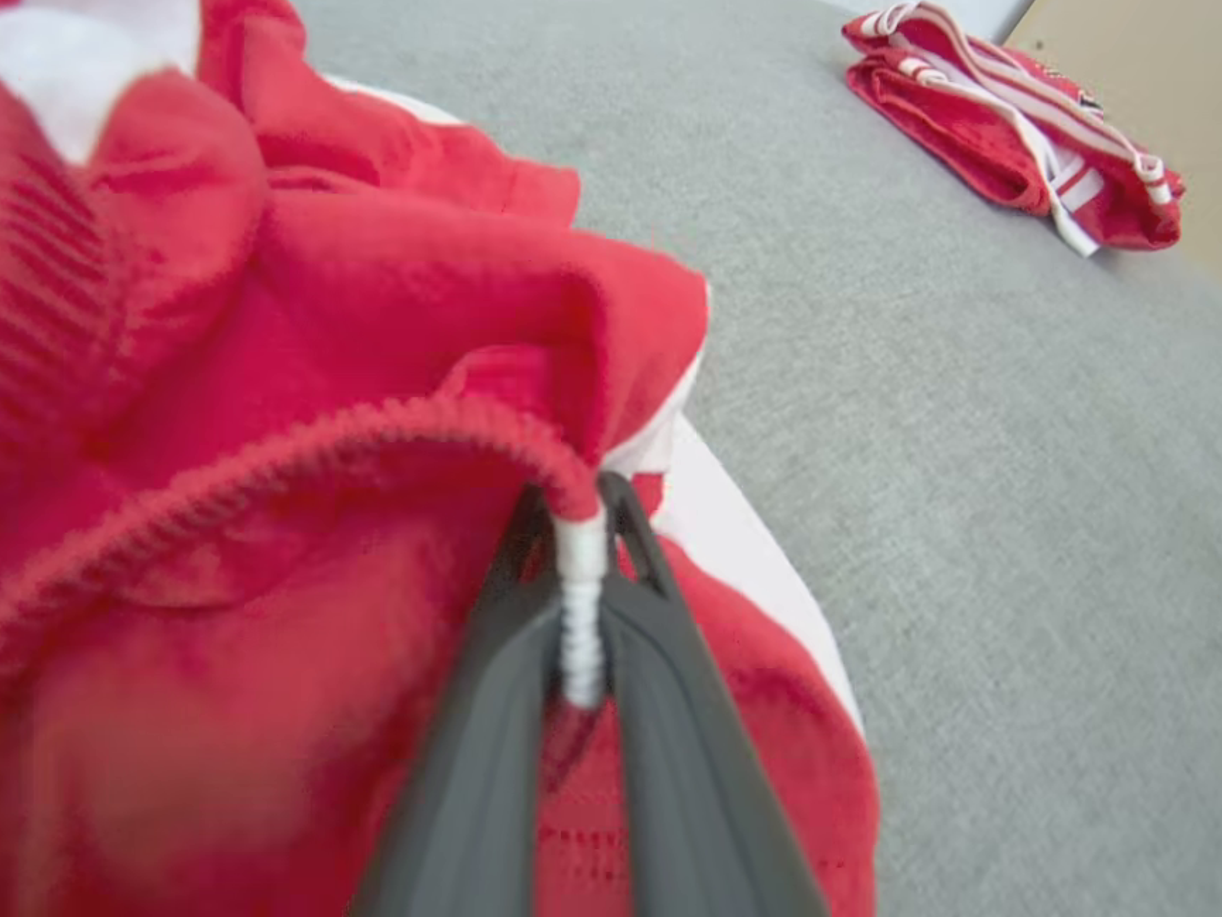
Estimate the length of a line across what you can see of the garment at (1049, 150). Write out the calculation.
True size ≈ 17.7 cm
Edge pixels: (842, 29), (1180, 228)
Apparent size = √((1180 − 842)² + (228 − 29)²) = 392 px
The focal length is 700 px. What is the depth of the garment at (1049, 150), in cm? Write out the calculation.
Distance from the camera = focal length × true size ÷ apparent size = 700 × 17.7 ÷ 392 = 31.6 cm
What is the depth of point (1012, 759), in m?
0.126
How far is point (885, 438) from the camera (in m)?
0.173
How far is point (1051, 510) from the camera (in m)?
0.173
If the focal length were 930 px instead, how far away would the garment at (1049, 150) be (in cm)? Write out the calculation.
Distance from the camera = focal length × true size ÷ apparent size = 930 × 17.7 ÷ 392 = 42.0 cm
